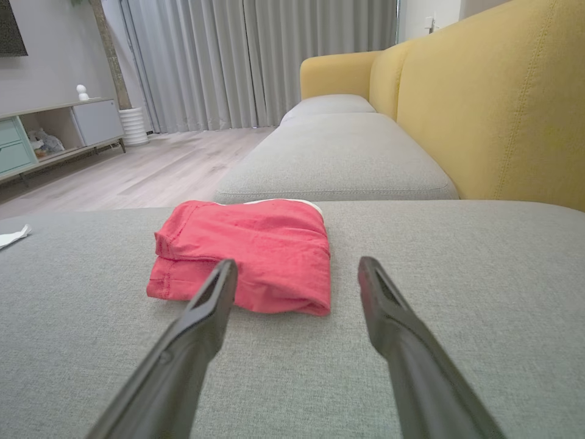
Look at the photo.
What is the true 3D distance from the spot at (13, 184) to the spot at (370, 45)? Answer: 3.50 m
Relative to the spot at (51, 150), how far back does the spot at (89, 74) sit? Answer: 0.63 m
Need depth of the spot at (6, 74) from the camera. Answer: 2.22 m
Along the viewing direction, how far away is the spot at (164, 86)? Answer: 3.72 m
